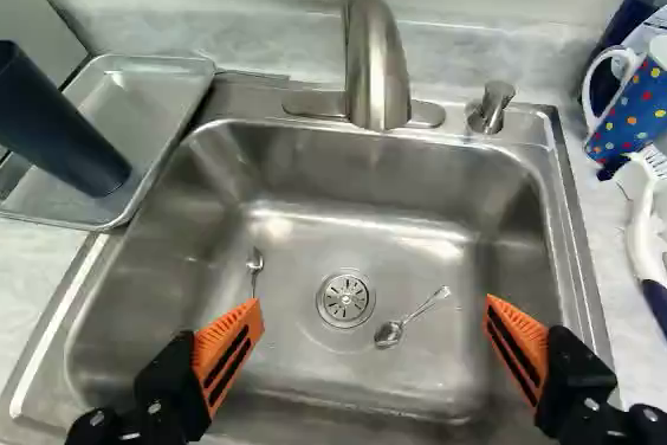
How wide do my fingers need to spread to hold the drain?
approx. 0.107m
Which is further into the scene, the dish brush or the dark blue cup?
the dish brush
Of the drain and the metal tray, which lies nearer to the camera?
the metal tray
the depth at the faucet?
approx. 0.193m
